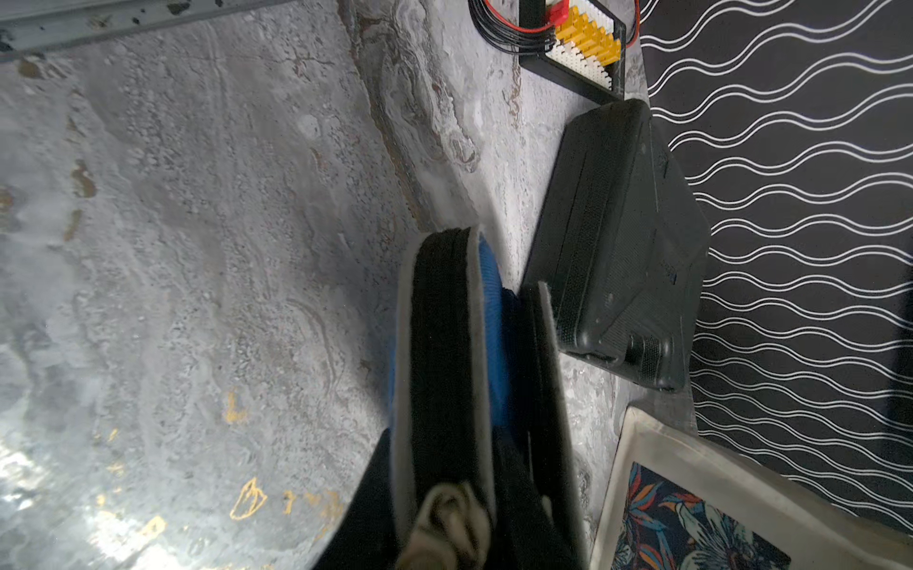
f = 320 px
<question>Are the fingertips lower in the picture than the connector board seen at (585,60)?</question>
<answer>yes</answer>
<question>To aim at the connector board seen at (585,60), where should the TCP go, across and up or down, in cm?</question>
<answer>right 11.9 cm, up 11.8 cm</answer>
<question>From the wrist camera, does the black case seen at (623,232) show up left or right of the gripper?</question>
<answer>right</answer>
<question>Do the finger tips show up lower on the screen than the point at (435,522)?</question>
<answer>no</answer>
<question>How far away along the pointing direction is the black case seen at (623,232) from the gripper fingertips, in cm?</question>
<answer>15.8 cm</answer>
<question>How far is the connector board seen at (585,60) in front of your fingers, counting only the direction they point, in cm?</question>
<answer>26.7 cm</answer>
